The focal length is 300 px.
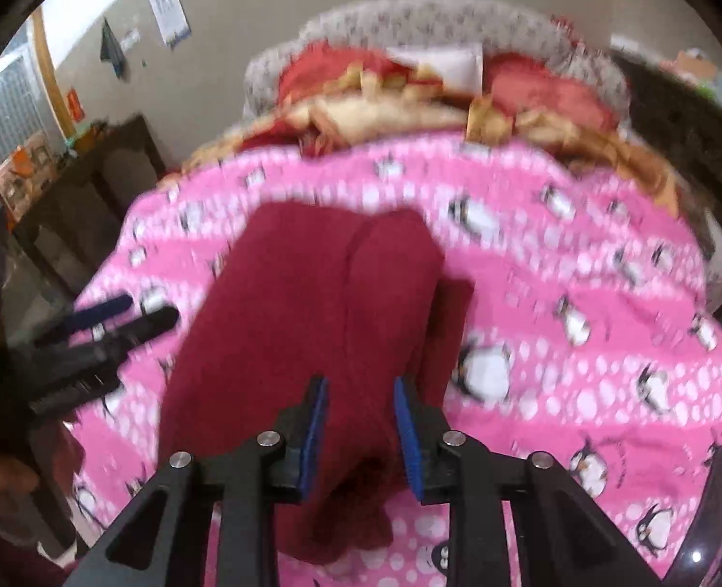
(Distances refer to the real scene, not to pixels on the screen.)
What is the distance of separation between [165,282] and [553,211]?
460mm

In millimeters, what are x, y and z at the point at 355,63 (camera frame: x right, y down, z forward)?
(-14, -564, 562)

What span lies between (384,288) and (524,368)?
121mm

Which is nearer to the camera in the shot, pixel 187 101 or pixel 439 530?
pixel 439 530

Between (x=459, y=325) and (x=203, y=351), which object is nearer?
(x=203, y=351)

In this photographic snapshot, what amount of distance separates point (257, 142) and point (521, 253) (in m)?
0.405

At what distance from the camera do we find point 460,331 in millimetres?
200

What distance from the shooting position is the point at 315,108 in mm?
362

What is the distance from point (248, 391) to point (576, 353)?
253 millimetres

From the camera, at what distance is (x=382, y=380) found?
0.480ft

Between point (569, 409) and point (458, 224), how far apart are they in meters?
0.180

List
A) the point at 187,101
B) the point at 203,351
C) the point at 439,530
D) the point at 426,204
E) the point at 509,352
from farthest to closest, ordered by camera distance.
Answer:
the point at 187,101
the point at 426,204
the point at 509,352
the point at 203,351
the point at 439,530

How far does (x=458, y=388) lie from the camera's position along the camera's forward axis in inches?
7.48

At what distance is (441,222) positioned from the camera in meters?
0.248

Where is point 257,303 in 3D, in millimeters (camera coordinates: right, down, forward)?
(-68, 6, 187)

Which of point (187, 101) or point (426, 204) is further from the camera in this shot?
point (187, 101)

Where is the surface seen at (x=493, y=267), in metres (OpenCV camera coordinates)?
(0.109, -0.023, 0.227)

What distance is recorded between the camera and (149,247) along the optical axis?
370 mm

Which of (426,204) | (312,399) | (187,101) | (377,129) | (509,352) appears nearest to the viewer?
(312,399)

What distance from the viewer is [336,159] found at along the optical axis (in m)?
0.341

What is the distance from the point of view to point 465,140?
1.088ft

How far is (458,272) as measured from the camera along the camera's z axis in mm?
230

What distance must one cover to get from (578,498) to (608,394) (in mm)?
194
